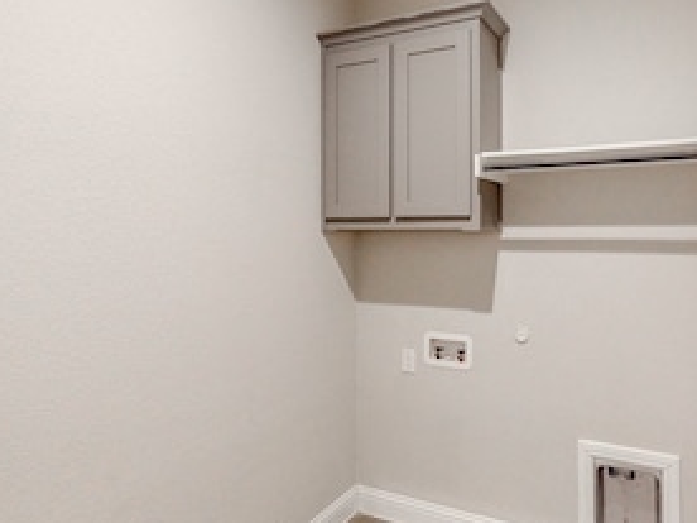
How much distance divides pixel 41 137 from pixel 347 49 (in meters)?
1.27

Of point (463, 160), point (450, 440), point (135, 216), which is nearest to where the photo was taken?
point (135, 216)

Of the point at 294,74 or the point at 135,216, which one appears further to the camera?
the point at 294,74

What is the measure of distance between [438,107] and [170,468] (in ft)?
5.09

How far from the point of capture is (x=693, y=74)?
173 cm

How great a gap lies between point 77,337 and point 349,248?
4.24 feet

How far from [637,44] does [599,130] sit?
35cm

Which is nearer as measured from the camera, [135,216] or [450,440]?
[135,216]

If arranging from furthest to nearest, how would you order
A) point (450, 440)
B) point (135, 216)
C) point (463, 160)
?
1. point (450, 440)
2. point (463, 160)
3. point (135, 216)

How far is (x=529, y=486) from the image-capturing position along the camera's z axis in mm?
2153

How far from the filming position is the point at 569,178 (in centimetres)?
198

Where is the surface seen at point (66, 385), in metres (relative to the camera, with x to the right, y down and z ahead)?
(-0.70, 0.31, 1.50)

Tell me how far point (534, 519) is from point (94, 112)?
217 centimetres

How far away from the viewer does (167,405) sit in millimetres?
1745

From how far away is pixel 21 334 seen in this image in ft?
4.59

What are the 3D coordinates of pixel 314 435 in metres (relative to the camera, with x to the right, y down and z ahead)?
(-0.11, 0.74, 2.36)

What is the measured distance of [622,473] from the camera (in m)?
2.02

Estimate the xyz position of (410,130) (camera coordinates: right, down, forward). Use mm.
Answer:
(276, -542, 2070)

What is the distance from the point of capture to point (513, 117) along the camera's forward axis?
6.93ft

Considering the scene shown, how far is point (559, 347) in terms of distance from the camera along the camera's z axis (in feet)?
6.74

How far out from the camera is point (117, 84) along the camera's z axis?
5.09 ft

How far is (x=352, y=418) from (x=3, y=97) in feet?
6.24
